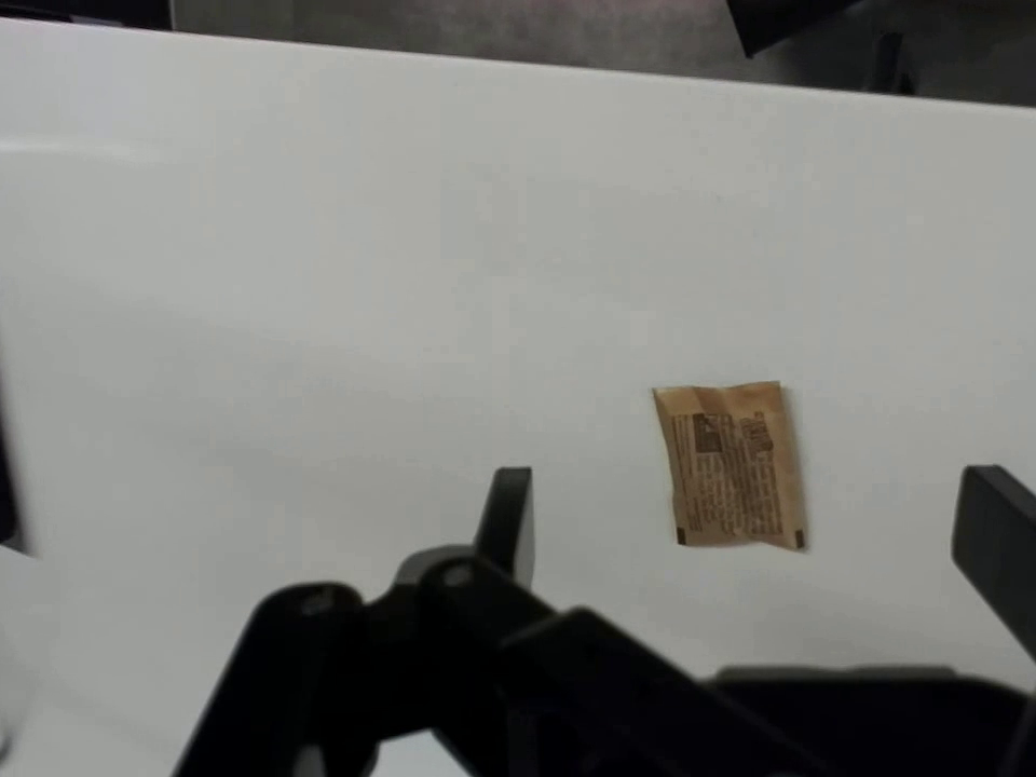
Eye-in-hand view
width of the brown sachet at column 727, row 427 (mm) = 47
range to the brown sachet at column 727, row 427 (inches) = 11.1
